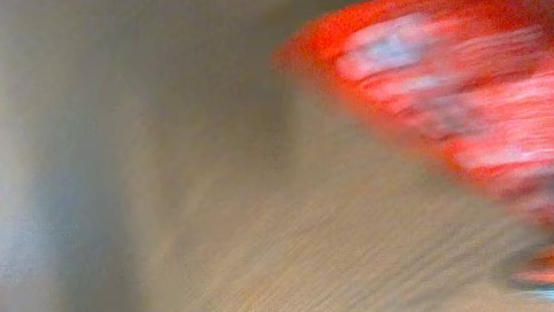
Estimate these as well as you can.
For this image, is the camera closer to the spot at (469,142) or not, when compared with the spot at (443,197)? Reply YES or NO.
YES.
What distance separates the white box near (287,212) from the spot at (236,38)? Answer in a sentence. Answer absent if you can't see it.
absent
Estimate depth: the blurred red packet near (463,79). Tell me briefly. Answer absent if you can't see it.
Looks like 0.158 metres.
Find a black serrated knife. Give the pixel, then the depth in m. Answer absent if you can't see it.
absent
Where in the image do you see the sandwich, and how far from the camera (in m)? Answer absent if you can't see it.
absent
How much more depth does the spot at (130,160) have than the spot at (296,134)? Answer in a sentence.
The spot at (130,160) is 0.065 metres farther back.
